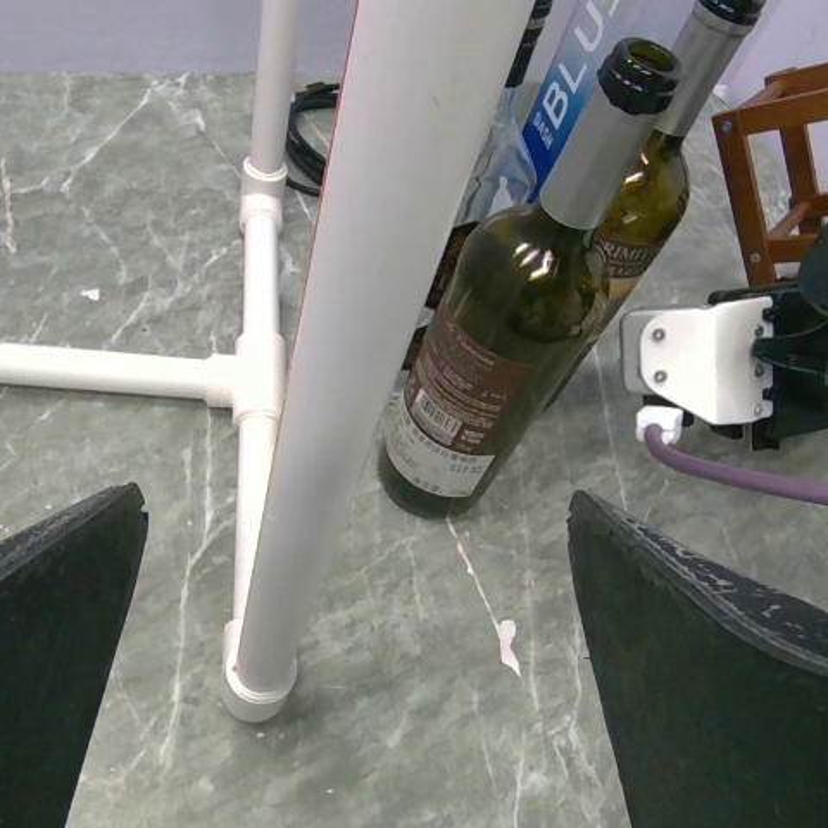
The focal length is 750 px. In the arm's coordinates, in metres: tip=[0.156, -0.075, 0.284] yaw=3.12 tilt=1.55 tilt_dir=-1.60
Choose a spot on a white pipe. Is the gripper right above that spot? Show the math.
White pipe: at (363, 313)
Where the gripper would land: (237, 791)
Gap right in the picture ≈ -0.005 m, ignoring height (the point only appears right of the landing spot because of the viewpoint)
Gap up in the picture ≈ 0.028 m
Picture right, in the arm's axes = (cos(yaw), sin(yaw)) = (cos(3.12), sin(3.12)) = (-1.000, 0.022)
Picture up, in the arm's axes = (-sin(yaw), cos(yaw)) = (-0.022, -1.000)
Move = gap right * picture right + gap up * picture up = -0.005 * (-1.000, 0.022) + 0.028 * (-0.022, -1.000) = (0.004, -0.028) m
Target = tip + move = (0.156, -0.075) + (0.004, -0.028) = (0.160, -0.103) m
Length of the move = sqrt(0.004^2 + (-0.028)^2) = 0.028 m
Lined up (within 0.02 m)? 0.028 >= 0.02, so no
